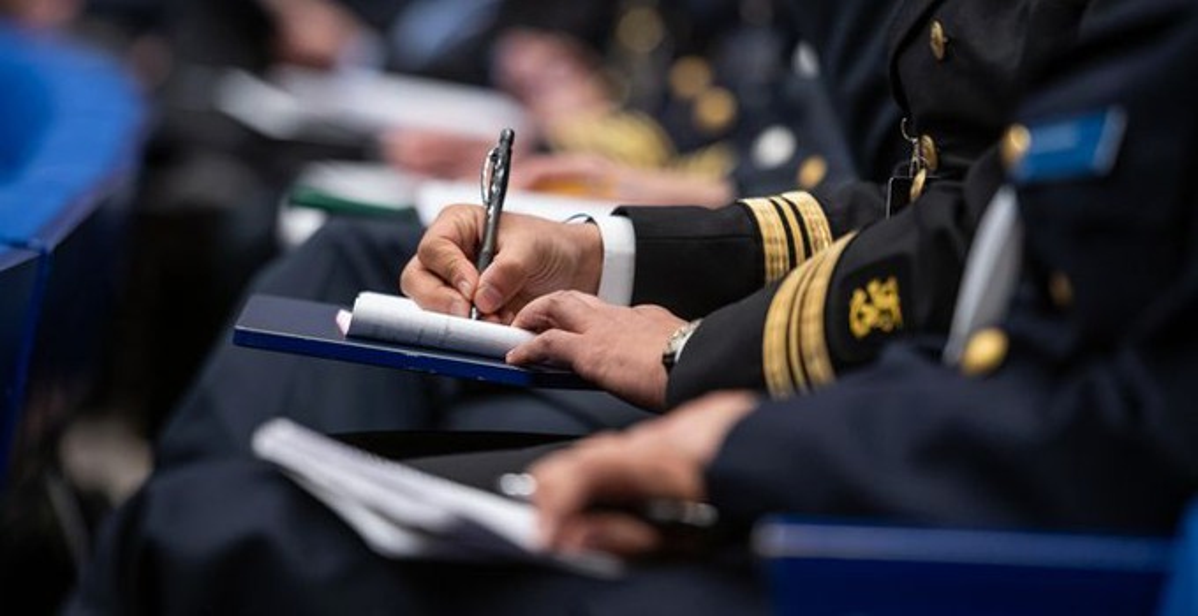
Question: Tell me the actual length of the black pen at [642, 511]. Reply in plain English.
Answer: Physically, the black pen at [642, 511] is about 13 cm in length.

Question: How far away does the black pen at [642, 511] sit from the point where this was shot? Reply in plain English.
Answer: The black pen at [642, 511] sits 176 cm from the camera.

